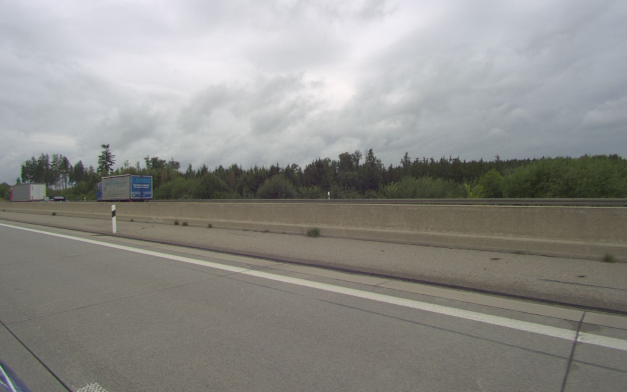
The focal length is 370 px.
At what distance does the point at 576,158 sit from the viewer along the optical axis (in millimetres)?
42237

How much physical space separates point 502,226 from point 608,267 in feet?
5.76

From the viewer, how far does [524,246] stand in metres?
7.18

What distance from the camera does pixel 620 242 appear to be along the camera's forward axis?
253 inches

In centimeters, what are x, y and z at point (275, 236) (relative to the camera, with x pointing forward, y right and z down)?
(1085, -114, 117)

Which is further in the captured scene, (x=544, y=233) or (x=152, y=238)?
(x=152, y=238)

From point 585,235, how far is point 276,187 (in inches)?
2276

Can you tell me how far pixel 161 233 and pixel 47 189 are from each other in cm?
6644

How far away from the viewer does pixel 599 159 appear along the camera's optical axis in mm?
41667

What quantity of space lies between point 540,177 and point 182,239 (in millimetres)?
43442

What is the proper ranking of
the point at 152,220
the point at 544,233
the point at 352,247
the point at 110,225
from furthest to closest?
the point at 110,225, the point at 152,220, the point at 352,247, the point at 544,233

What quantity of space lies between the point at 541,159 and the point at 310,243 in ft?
144

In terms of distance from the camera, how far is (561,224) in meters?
6.93

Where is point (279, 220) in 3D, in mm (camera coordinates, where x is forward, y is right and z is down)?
(11251, -1059, 730)

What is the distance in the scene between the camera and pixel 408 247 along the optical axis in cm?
834

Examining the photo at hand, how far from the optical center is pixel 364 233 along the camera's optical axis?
9.32m

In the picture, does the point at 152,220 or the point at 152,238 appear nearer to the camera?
the point at 152,238

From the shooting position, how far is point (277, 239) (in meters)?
10.5

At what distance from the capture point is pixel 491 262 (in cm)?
696

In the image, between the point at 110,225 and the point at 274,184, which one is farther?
the point at 274,184

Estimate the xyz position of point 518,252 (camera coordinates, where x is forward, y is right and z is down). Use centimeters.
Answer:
(720, 390, 105)

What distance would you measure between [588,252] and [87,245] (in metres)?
12.7

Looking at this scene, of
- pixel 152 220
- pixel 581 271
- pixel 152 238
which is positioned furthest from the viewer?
pixel 152 220
